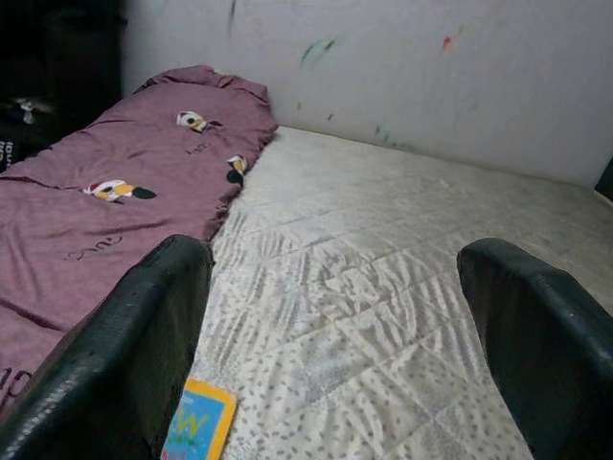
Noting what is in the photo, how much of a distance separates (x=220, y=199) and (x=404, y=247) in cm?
40.7

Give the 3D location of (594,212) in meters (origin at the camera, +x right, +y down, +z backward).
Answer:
(0.899, -0.042, -1.214)

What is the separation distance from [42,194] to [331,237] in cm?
57.0

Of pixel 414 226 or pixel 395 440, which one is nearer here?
pixel 395 440

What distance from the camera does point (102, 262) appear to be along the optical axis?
605mm

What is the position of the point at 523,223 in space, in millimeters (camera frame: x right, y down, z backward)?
(585, -6, -1047)

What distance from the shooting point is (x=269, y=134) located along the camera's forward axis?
122.5 cm

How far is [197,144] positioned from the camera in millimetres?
1064

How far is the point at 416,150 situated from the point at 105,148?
1023 mm

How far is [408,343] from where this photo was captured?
0.594 metres

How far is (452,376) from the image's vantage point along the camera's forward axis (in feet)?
1.817

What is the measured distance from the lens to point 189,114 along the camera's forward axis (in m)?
1.192

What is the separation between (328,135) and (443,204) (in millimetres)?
524

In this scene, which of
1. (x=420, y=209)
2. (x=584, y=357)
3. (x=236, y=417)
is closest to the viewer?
(x=584, y=357)

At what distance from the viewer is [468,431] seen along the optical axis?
0.482 meters

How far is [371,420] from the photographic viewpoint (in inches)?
18.62

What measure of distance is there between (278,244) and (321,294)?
6.07 inches

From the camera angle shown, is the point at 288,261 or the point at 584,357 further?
the point at 288,261

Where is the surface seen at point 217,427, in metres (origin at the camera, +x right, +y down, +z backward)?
(-0.097, 0.222, -0.428)

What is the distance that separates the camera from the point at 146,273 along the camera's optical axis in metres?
0.073

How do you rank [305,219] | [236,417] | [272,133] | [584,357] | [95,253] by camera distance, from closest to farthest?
[584,357] → [236,417] → [95,253] → [305,219] → [272,133]

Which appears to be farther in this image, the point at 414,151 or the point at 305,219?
the point at 414,151

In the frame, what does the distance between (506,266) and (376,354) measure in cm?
51.7
